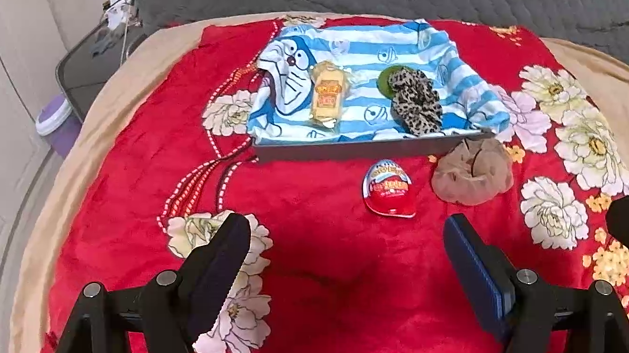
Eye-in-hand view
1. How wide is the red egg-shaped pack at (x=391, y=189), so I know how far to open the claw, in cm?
5 centimetres.
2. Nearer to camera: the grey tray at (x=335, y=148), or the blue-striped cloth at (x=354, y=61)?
The grey tray.
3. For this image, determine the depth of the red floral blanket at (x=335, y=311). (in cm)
24 centimetres.
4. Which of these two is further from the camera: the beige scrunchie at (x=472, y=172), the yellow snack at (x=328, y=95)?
The yellow snack.
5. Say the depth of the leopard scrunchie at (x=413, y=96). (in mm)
390 millimetres.
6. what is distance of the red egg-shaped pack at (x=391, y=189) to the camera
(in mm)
296 millimetres.
